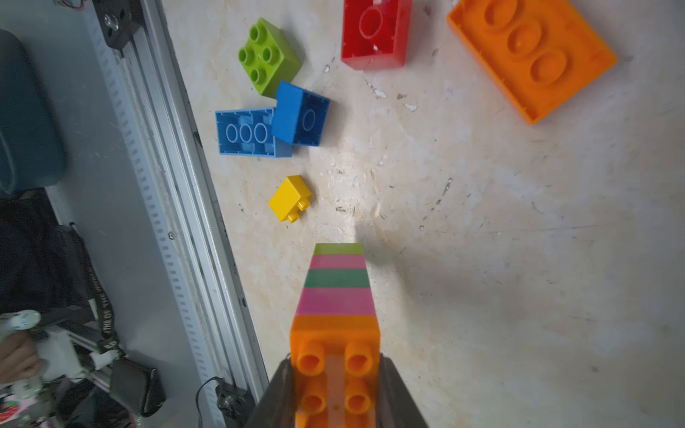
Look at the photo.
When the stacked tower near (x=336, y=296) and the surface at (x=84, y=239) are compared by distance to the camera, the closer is the stacked tower near (x=336, y=296).
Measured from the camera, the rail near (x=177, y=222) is 12 inches away.
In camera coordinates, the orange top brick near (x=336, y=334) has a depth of 3 inches.
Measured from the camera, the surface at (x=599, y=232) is 5 inches away.
